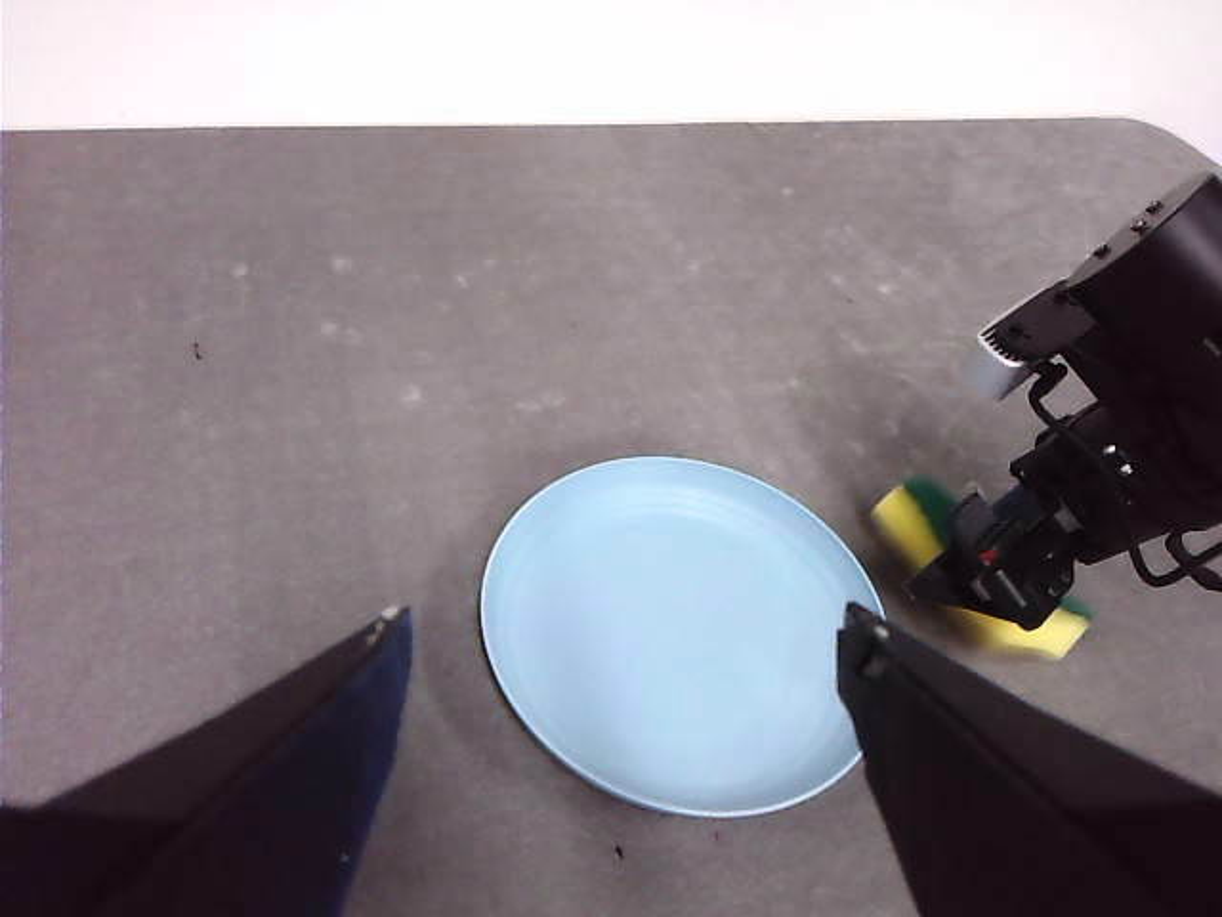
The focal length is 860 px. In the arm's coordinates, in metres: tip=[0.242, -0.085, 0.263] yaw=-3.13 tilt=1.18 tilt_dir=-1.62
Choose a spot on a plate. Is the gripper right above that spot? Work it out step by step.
Plate: at (669, 633)
Spot straight below the gripper: below the image
Gap right in the image ≈ 0.058 m
Gap up in the image ≈ 0.179 m
Image right, in the arm's axes = (cos(yaw), sin(yaw)) = (cos(-3.13), sin(-3.13)) = (-1.000, -0.012)
Image up, in the arm's axes = (-sin(yaw), cos(yaw)) = (0.012, -1.000)
Move = gap right * image right + gap up * image up = 0.058 * (-1.000, -0.012) + 0.179 * (0.012, -1.000) = (-0.056, -0.180) m
New position = tip + move = (0.242, -0.085) + (-0.056, -0.180) = (0.186, -0.265) m
Length of the move = sqrt((-0.056)^2 + (-0.180)^2) = 0.189 m
Lined up (within 0.02 m)? 0.189 >= 0.02, so no
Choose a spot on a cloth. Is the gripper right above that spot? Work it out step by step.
Cloth: at (915, 522)
Spot straight below the gripper: below the image
Gap right in the image ≈ 0.188 m
Gap up in the image ≈ 0.241 m
Image right, in the arm's axes = (cos(yaw), sin(yaw)) = (cos(-3.13), sin(-3.13)) = (-1.000, -0.012)
Image up, in the arm's axes = (-sin(yaw), cos(yaw)) = (0.012, -1.000)
Move = gap right * image right + gap up * image up = 0.188 * (-1.000, -0.012) + 0.241 * (0.012, -1.000) = (-0.185, -0.243) m
New position = tip + move = (0.242, -0.085) + (-0.185, -0.243) = (0.057, -0.328) m
Length of the move = sqrt((-0.185)^2 + (-0.243)^2) = 0.305 m
Lined up (within 0.02 m)? 0.305 >= 0.02, so no
